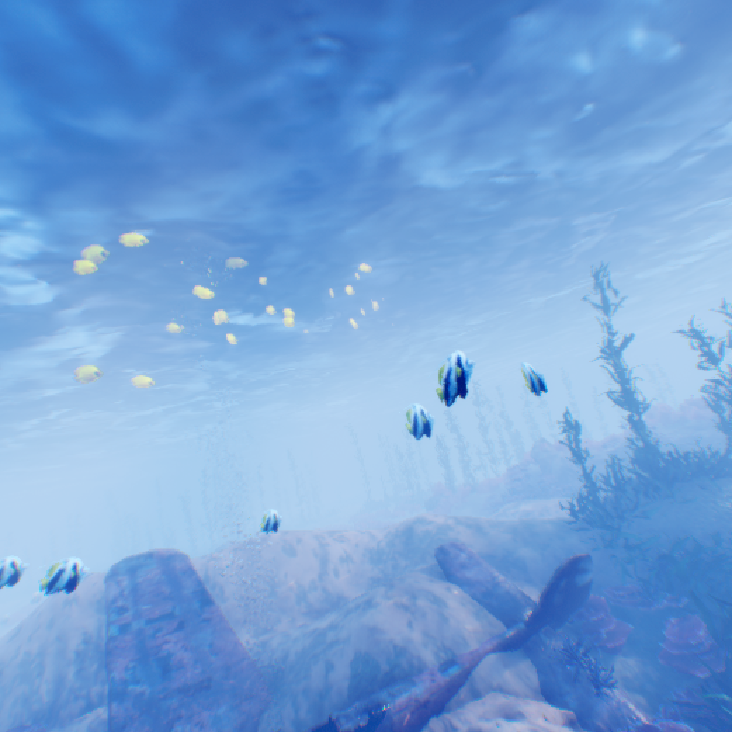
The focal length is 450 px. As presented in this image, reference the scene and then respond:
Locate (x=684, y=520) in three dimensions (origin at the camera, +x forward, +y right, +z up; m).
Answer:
(11.30, 8.12, -3.93)

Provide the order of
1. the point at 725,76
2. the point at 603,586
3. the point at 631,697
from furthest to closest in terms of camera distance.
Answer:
the point at 725,76 → the point at 603,586 → the point at 631,697

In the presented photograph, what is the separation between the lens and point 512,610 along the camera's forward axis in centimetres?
905

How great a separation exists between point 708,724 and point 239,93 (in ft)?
47.4

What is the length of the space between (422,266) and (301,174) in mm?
9396

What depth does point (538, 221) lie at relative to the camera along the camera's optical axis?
19.0 metres

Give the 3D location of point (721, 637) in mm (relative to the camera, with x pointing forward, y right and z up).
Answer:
(8717, 6999, -5331)

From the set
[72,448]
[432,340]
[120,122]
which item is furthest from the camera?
[72,448]

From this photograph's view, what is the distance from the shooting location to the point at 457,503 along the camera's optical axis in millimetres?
28052

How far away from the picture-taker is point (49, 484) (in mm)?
70283

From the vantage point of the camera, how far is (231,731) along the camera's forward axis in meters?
7.87

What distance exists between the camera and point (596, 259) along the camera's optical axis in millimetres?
25738

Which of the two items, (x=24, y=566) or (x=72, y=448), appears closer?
(x=24, y=566)

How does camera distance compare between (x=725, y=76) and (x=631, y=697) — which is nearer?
(x=631, y=697)

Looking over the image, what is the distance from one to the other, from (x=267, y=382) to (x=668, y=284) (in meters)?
33.8

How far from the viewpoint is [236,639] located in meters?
9.43

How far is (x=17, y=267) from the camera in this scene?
1367 cm

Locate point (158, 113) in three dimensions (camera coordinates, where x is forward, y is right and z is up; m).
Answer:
(9.51, -4.35, 5.30)

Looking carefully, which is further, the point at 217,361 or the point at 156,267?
the point at 217,361

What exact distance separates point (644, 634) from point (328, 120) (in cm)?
1355

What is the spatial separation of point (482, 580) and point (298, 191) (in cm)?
1133

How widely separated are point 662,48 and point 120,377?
1096 inches

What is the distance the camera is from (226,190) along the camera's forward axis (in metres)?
12.4
